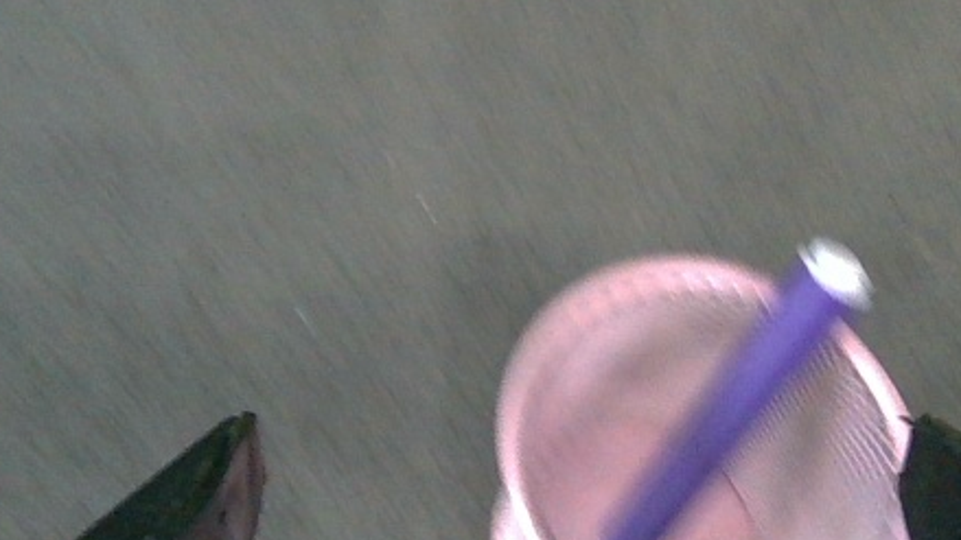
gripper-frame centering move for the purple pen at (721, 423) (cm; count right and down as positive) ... (4.2, 5.8)
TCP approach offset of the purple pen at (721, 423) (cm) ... 7.5
